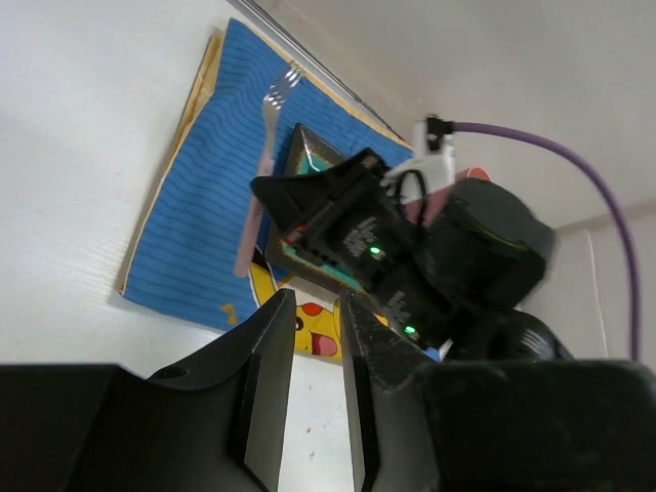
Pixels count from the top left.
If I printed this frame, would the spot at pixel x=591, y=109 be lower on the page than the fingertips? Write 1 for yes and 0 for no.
0.
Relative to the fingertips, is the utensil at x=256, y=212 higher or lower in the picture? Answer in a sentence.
In the picture, the utensil at x=256, y=212 appears higher than the fingertips.
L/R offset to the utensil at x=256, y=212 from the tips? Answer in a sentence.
It's 2.4 in left.
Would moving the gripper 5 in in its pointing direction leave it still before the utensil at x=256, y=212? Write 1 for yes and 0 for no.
1
